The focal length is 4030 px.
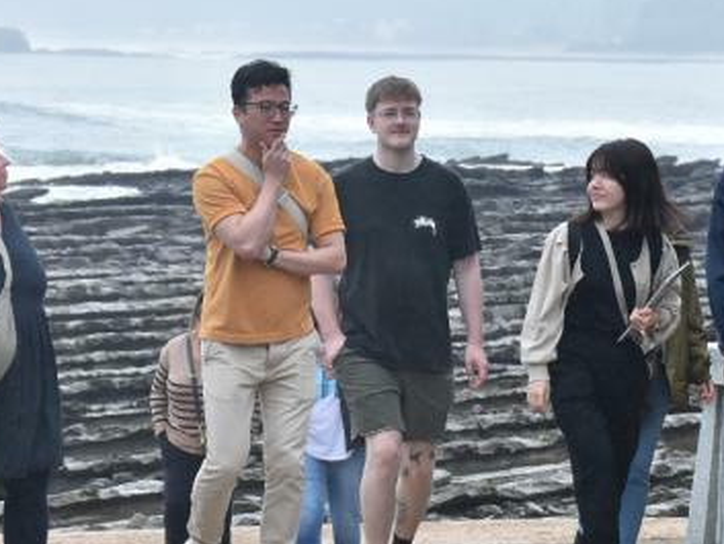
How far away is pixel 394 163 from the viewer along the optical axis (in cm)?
1308

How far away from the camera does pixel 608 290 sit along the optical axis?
39.8 feet

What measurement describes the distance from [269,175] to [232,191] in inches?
7.4

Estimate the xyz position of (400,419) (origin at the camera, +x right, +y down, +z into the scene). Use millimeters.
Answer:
(125, 472, 12899)

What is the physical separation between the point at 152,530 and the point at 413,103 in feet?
28.8

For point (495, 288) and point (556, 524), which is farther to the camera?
point (495, 288)

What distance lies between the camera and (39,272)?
37.9 feet

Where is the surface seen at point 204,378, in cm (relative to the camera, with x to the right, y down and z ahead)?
(-49, 33, 1250)

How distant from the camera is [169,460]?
14347mm

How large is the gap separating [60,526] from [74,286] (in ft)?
50.5

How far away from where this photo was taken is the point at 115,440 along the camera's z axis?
2584 cm

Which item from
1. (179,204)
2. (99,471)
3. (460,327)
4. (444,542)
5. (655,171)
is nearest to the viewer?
(655,171)

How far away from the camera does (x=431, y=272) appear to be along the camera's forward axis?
12.9m

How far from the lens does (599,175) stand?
12.2 m

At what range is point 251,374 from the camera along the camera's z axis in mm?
12348

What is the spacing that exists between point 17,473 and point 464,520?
432 inches

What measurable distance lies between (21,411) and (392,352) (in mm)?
1821

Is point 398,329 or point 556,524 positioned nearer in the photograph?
point 398,329

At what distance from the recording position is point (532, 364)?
1208 cm

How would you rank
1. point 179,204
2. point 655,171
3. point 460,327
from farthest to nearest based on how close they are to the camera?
point 179,204, point 460,327, point 655,171

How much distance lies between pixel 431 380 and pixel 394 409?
0.22 meters

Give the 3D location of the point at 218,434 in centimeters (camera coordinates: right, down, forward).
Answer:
(-44, 50, 1244)

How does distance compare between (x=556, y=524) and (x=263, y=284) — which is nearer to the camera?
(x=263, y=284)
